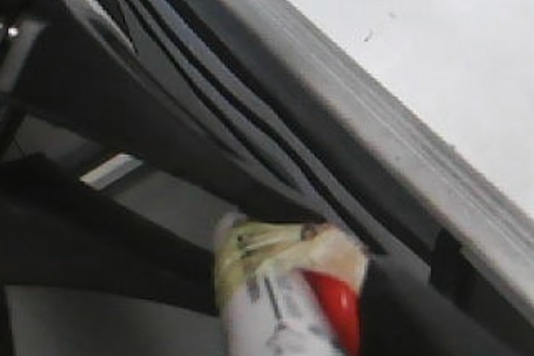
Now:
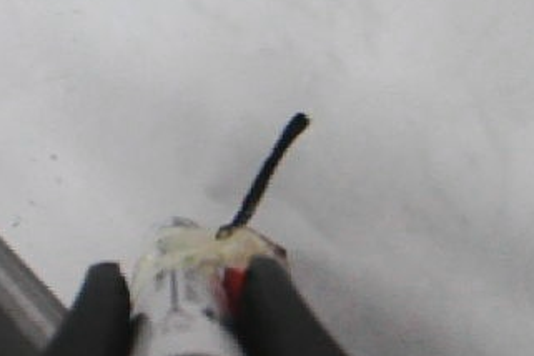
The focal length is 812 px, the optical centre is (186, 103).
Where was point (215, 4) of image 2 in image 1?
out of view
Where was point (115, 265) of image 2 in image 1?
on the gripper
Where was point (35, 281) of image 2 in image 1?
[378, 88]
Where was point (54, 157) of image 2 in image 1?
out of view
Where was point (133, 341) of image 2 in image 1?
on the gripper
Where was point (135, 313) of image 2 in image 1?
on the gripper
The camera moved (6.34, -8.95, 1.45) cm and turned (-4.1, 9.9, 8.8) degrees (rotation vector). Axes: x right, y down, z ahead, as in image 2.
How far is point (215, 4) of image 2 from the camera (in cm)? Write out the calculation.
Same point in image 1: out of view, so can't triangulate
Depth ≈ 21.0 cm
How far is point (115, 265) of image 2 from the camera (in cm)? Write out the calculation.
Same point in image 1: it moves with the camera, so can't triangulate
Depth ≈ 11.6 cm
